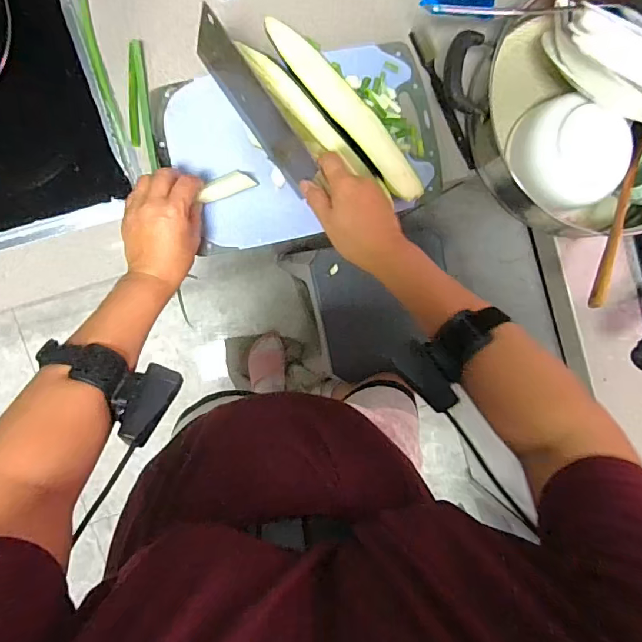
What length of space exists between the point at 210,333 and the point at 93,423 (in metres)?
0.963

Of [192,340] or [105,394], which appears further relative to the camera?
[192,340]

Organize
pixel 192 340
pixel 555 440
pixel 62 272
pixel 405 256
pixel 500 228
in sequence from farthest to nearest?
pixel 192 340 → pixel 500 228 → pixel 62 272 → pixel 405 256 → pixel 555 440

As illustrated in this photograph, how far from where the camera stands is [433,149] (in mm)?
587

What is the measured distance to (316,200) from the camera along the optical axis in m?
0.449

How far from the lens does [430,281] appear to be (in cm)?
41.3

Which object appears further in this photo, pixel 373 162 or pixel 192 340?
pixel 192 340

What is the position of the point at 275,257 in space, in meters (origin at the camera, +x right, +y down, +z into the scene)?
(-0.134, -0.186, 1.311)

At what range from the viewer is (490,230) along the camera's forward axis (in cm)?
84.4

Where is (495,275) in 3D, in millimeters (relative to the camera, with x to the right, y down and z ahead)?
(333, -88, 852)

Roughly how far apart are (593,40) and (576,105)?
2.91 inches

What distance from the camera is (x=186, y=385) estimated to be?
1.339m

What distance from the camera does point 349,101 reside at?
0.546 meters

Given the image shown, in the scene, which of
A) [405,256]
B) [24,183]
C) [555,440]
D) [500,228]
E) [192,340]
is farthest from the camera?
[192,340]

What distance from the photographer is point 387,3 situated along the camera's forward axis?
1.913 ft

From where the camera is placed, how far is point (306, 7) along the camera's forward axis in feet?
1.870

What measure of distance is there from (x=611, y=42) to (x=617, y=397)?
460 millimetres

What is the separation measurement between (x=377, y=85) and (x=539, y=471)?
1.580 feet

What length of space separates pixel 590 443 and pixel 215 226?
453 millimetres

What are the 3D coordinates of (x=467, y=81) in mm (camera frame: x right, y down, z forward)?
(196, -320, 594)

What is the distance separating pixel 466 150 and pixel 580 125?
0.436ft

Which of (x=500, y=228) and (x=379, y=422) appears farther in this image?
(x=500, y=228)

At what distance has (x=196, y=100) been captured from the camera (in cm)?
54.3
